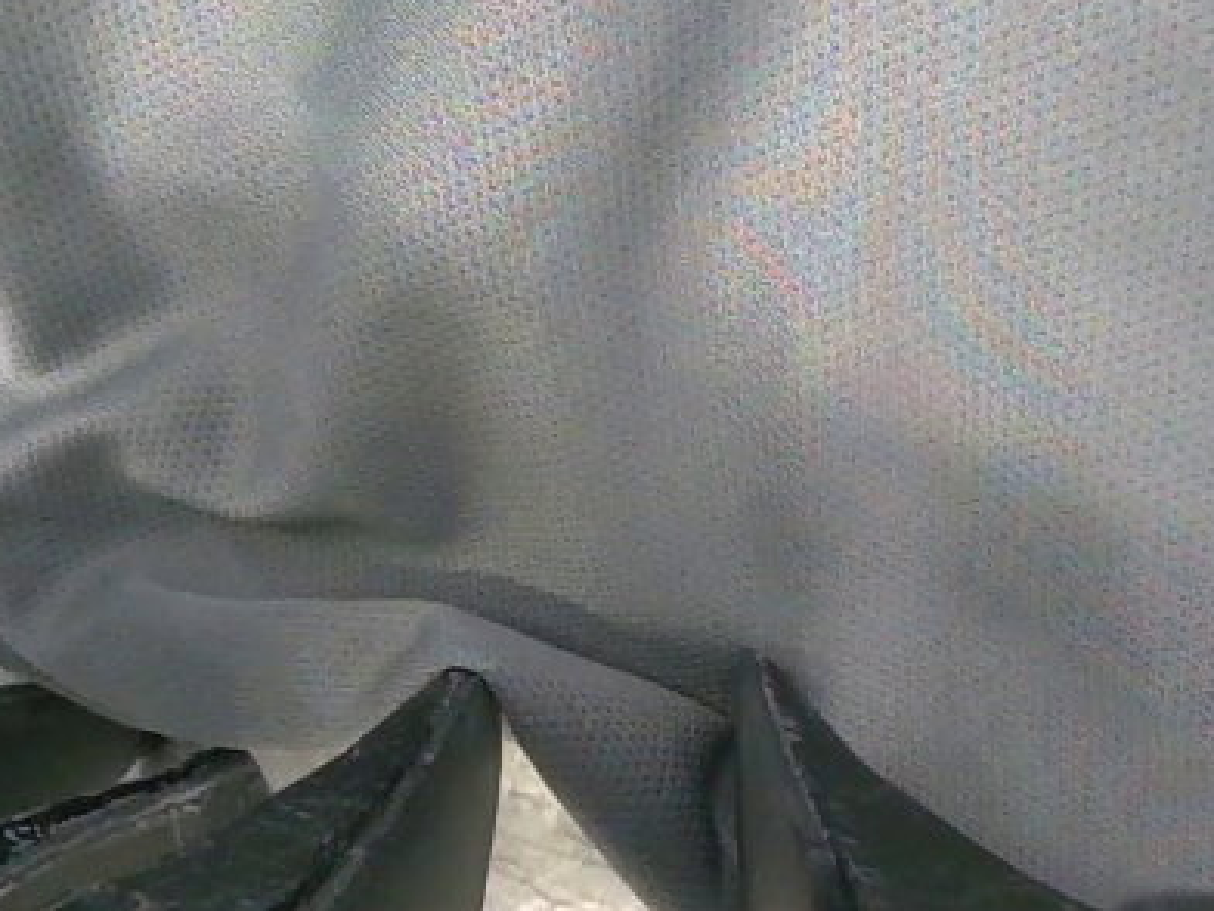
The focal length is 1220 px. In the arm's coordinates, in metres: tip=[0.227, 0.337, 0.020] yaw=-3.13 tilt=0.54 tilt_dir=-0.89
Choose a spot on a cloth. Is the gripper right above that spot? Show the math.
Cloth: pixel (264, 261)
Where the gripper would land: (613, 688)
Gap right in the picture ≈ -0.043 m
Gap up in the picture ≈ 0.049 m
Picture right, in the arm's axes = (cos(yaw), sin(yaw)) = (cos(-3.13), sin(-3.13)) = (-1.000, -0.012)
Picture up, in the arm's axes = (-sin(yaw), cos(yaw)) = (0.012, -1.000)
Move = gap right · picture right + gap up · picture up = -0.043 · (-1.000, -0.012) + 0.049 · (0.012, -1.000) = (0.044, -0.048) m
Target = tip + move = (0.227, 0.337) + (0.044, -0.048) = (0.271, 0.289) m
Length of the move = √(0.044² + (-0.048)²) = 0.065 m
Lined up (within 0.02 m)? 0.065 ≥ 0.02, so no
